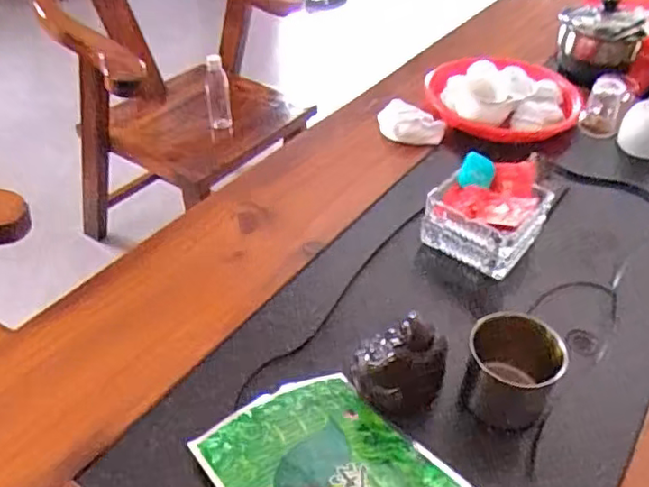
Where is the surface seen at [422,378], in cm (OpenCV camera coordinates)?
(9.6, 13.2, 61.5)

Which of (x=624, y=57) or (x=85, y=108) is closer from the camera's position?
(x=624, y=57)

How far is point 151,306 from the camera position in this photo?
28.49 inches

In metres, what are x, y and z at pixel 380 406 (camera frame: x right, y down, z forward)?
(0.055, 0.159, 0.613)

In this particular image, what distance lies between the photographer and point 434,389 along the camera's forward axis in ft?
2.060

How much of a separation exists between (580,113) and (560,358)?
575mm

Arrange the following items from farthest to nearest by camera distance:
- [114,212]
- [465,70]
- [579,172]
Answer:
1. [114,212]
2. [465,70]
3. [579,172]

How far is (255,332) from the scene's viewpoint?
698 millimetres

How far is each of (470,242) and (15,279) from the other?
1435mm

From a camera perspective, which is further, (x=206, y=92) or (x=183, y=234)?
(x=206, y=92)

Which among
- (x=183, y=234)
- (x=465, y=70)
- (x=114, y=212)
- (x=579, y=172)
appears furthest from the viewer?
(x=114, y=212)

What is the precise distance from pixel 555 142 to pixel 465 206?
0.346 m

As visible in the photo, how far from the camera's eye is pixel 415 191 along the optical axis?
888 millimetres

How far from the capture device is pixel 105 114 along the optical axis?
1495mm

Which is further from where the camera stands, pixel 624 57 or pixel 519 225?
pixel 624 57

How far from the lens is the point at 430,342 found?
0.592 meters

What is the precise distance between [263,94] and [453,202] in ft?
3.574

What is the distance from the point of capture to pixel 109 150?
5.153 feet

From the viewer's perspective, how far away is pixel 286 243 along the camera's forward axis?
0.801 m

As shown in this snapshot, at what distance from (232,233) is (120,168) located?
968 millimetres

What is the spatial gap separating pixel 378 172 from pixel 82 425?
533mm

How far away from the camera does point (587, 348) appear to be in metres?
0.695

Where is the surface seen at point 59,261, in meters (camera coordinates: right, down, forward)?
(-0.745, 0.049, 1.765)
